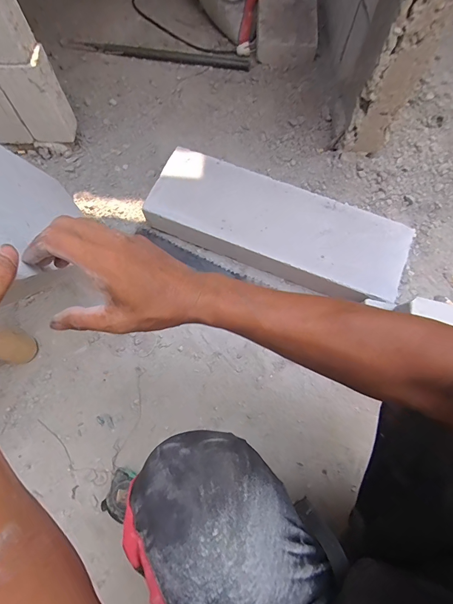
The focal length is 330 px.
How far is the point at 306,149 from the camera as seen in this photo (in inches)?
38.16

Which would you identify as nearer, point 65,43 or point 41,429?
point 41,429

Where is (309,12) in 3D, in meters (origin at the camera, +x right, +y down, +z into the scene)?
(0.269, -0.932, 1.100)

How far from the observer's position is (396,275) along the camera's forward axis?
0.730 m

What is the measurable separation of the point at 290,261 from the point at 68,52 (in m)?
1.089

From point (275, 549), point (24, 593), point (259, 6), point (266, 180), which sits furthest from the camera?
point (259, 6)

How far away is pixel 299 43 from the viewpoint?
1.114m

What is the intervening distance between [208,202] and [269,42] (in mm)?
695

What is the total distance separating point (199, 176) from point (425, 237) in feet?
1.962

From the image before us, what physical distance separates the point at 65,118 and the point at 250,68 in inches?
24.89

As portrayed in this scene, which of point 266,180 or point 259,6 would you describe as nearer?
point 266,180

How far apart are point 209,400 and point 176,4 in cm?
144.1

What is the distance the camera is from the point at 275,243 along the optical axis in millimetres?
757

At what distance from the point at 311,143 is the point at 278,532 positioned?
3.222ft

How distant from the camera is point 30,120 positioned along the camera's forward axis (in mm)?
856

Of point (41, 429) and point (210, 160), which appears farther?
point (210, 160)

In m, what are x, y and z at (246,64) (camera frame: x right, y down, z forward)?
(0.065, -0.791, 1.128)

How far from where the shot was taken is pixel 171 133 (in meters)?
1.000

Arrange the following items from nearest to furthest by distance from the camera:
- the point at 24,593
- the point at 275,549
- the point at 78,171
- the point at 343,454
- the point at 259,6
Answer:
the point at 24,593, the point at 275,549, the point at 343,454, the point at 78,171, the point at 259,6

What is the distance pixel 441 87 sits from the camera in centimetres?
108.4

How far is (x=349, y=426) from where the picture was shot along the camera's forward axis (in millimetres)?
687

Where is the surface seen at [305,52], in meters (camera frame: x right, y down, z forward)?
(0.259, -0.817, 1.112)

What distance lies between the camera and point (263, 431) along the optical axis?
66.3cm
